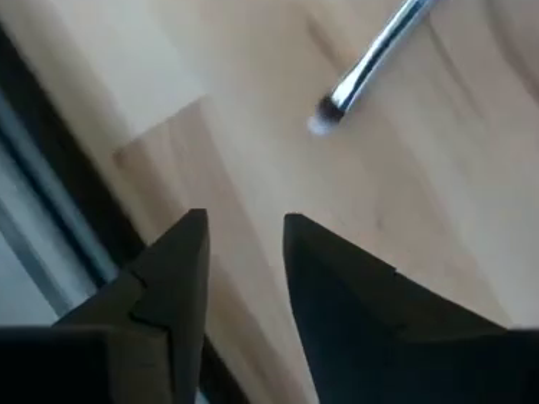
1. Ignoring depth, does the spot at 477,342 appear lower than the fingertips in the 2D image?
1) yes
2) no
1) yes
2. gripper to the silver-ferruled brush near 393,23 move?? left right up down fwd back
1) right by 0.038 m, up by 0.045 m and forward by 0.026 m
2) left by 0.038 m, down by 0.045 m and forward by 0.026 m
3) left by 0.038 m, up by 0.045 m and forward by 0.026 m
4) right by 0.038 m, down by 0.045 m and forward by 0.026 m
1) right by 0.038 m, up by 0.045 m and forward by 0.026 m
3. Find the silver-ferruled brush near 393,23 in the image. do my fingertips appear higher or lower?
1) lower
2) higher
1) lower
